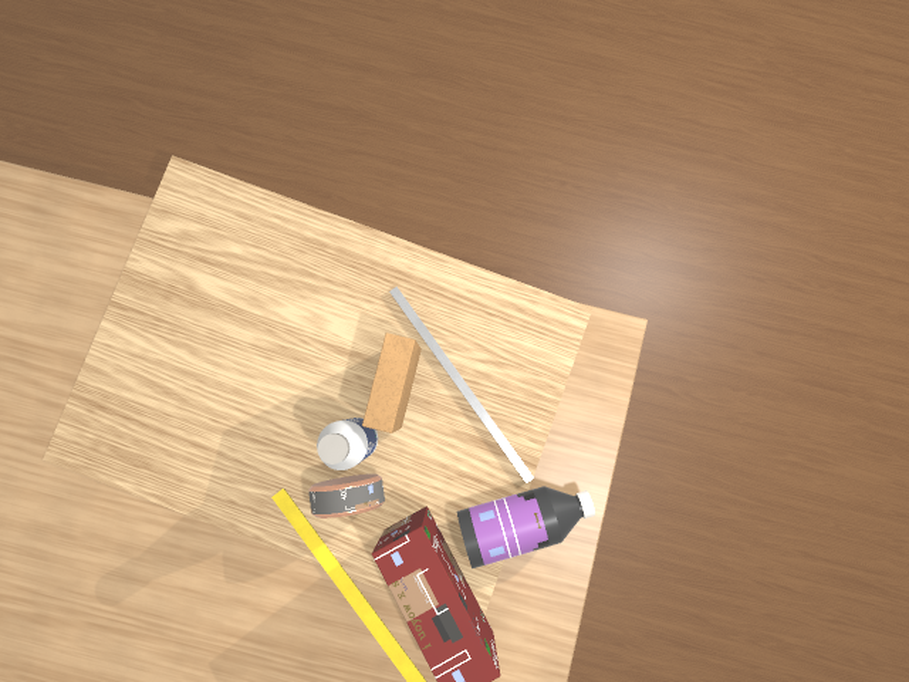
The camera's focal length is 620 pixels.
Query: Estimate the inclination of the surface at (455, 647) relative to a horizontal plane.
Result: approximately 0 degrees
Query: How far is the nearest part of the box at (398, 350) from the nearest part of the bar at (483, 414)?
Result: approximately 0.4 in
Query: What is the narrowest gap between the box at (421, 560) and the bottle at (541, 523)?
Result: approximately 0.7 in
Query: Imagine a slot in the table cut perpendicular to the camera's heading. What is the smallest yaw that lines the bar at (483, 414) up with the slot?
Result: approximately 54 degrees
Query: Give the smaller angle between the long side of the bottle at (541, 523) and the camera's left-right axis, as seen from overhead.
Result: approximately 16 degrees
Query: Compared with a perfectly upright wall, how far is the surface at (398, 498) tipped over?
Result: approximately 90 degrees
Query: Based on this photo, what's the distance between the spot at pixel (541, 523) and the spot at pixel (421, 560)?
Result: approximately 5.8 in
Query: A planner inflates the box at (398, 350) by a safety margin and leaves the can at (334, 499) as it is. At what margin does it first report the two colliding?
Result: approximately 2.2 in
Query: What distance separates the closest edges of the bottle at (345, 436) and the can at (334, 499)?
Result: approximately 0.7 in
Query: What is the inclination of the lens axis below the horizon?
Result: approximately 85 degrees
